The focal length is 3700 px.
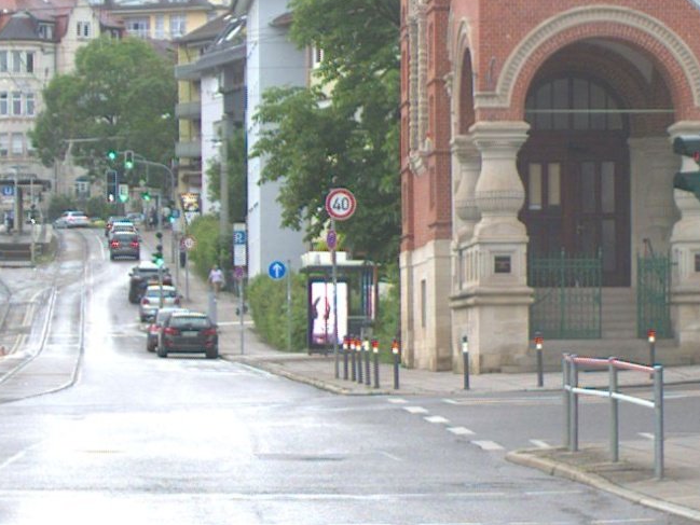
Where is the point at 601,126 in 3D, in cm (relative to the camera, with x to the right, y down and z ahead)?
(484, -259, 7143)

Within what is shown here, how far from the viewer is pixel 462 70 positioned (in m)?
77.9

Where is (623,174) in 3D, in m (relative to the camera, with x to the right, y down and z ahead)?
(5.26, -1.68, 71.27)

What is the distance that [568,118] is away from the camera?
7141 centimetres

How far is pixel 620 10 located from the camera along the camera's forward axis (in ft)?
220

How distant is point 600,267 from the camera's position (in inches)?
2809

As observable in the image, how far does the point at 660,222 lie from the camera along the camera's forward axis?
71.5 metres

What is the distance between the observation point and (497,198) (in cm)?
7070

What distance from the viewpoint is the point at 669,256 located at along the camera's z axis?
71282 millimetres

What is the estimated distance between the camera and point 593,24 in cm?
6716

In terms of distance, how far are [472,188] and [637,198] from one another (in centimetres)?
491

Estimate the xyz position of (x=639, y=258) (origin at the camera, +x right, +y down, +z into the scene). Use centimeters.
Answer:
(556, -9, 7145)

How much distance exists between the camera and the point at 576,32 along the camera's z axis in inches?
2645
